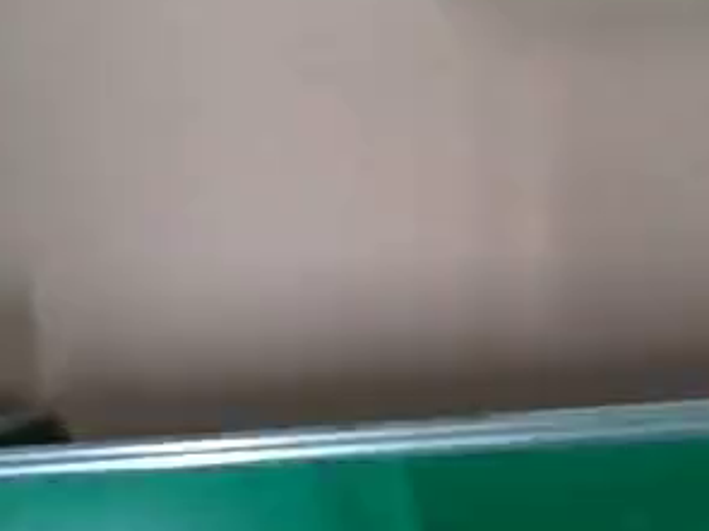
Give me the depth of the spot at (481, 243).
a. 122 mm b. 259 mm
b

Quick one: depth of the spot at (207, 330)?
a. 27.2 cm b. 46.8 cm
a

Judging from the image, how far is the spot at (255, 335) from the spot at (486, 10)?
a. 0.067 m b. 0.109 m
b

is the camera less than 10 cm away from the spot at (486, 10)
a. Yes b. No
b

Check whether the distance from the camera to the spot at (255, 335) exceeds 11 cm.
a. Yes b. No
a

